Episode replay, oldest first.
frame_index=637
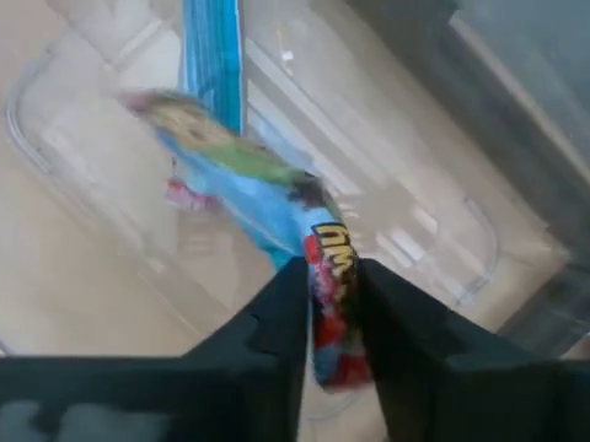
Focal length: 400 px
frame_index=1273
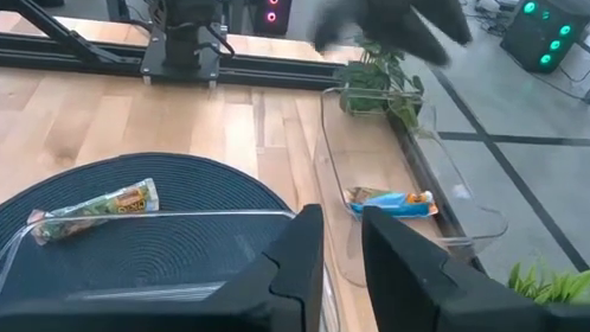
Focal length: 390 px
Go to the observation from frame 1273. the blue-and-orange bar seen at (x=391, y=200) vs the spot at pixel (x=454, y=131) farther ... the spot at pixel (x=454, y=131)
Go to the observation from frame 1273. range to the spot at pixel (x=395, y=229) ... 8.8 centimeters
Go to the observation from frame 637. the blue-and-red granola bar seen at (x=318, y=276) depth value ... 9.7 centimeters
